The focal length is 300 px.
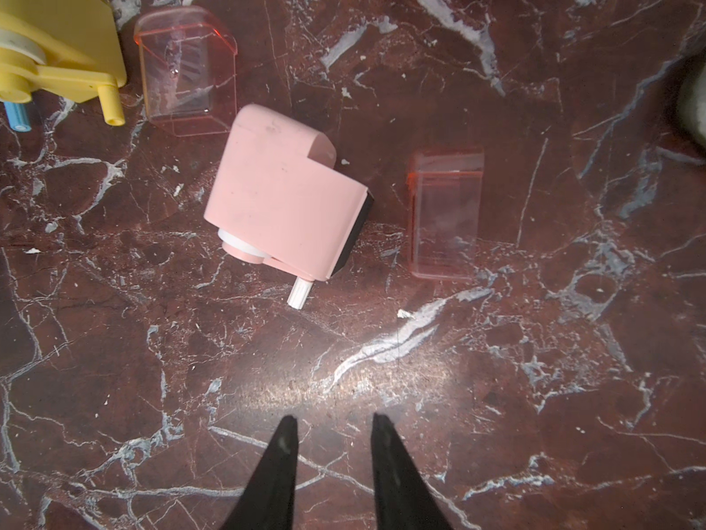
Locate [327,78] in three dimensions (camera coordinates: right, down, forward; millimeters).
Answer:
(-17, -113, 191)

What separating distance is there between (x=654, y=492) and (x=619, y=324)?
3.91 inches

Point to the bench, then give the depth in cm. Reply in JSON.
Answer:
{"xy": [375, 366], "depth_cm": 20.6}

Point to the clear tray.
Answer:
(444, 213)

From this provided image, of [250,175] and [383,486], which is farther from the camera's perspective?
[250,175]

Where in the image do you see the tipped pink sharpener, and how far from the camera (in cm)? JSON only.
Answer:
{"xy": [287, 193], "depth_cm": 14.5}

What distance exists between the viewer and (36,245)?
227 millimetres

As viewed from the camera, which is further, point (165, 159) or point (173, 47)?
point (165, 159)

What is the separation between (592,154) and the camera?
18.0cm

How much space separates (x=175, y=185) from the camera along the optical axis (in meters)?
0.209

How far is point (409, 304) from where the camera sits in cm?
20.0

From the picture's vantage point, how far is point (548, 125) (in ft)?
0.593

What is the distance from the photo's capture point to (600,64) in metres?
0.175

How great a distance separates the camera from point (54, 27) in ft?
0.505

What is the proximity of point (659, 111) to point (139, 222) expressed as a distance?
1.104ft

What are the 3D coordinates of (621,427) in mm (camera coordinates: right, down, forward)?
(162, 92, 194)

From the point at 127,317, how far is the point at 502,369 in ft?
0.904

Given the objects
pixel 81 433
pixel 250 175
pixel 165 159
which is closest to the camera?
pixel 250 175

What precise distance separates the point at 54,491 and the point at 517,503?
1.243ft

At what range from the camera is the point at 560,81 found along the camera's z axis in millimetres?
178
